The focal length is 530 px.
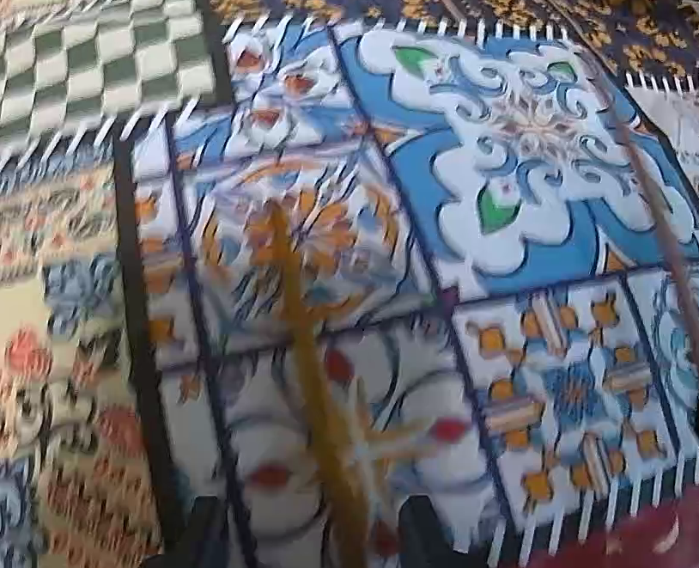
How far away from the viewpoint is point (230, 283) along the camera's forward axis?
146 millimetres

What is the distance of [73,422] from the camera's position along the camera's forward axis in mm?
122

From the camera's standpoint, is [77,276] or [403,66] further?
[403,66]

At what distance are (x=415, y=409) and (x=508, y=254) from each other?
5.9 cm

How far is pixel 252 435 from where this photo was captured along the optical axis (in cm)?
12.7

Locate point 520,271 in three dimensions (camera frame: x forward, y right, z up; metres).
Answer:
(0.159, 0.053, 0.005)

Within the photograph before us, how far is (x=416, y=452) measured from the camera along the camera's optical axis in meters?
0.130

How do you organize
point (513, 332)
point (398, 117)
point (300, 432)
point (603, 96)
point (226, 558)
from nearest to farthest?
point (226, 558), point (300, 432), point (513, 332), point (398, 117), point (603, 96)

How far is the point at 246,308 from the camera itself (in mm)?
143

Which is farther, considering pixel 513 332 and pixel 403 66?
pixel 403 66

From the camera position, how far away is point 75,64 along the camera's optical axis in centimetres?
18.3

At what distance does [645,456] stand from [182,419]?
136 millimetres

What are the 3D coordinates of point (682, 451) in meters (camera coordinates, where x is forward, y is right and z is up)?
(0.139, 0.108, -0.048)

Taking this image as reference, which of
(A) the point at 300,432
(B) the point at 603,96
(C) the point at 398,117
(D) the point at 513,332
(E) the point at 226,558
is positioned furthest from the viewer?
(B) the point at 603,96

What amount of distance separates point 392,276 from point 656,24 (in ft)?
0.837

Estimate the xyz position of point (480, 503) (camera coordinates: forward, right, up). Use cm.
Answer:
(12.5, 3.5, -5.6)

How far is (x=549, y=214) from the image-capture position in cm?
16.9

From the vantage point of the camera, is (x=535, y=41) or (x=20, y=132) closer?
(x=20, y=132)

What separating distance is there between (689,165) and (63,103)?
26.4 cm

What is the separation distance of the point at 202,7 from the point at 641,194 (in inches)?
7.78

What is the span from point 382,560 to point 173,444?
60mm

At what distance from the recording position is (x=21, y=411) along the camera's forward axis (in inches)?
4.77

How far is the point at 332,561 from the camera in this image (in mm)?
114
